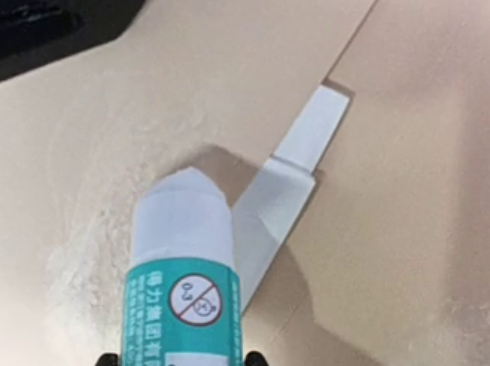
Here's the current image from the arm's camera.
open gripper how much for the small white cap at pixel (183, 217)?
Just about 1.9 centimetres.

What's the distance from my viewpoint to the teal-and-white glue stick at pixel (183, 307)?
Roughly 8.2 centimetres from the viewpoint.

From the camera, how far is the small white cap at pixel (183, 217)?
Approximately 9.5 centimetres.

